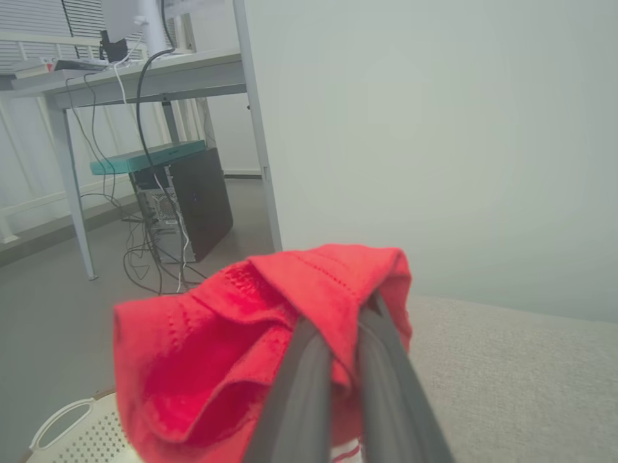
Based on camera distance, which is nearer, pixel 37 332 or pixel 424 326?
pixel 424 326

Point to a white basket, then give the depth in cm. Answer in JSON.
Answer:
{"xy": [74, 431], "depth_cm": 62.3}

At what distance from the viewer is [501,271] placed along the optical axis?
0.621 m

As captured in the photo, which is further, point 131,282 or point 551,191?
point 131,282

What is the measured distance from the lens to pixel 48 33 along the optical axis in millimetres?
2165

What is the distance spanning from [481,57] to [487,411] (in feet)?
1.785

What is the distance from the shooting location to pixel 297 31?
0.639 meters

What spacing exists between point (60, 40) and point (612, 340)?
3102mm

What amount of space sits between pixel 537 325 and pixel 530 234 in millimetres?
287

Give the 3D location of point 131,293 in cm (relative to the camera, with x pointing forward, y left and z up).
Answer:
(142.8, 75.8, -26.8)

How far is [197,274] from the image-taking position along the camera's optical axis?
58.83 inches

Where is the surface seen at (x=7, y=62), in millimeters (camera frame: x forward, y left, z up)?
(1938, 1719, 969)

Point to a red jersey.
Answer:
[213, 360]

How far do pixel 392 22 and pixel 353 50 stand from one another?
84 mm

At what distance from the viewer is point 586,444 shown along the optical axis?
0.685 feet

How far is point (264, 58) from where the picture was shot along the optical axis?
68.9 centimetres

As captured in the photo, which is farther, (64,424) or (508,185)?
(64,424)

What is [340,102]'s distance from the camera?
0.653m

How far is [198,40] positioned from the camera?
285.2 centimetres
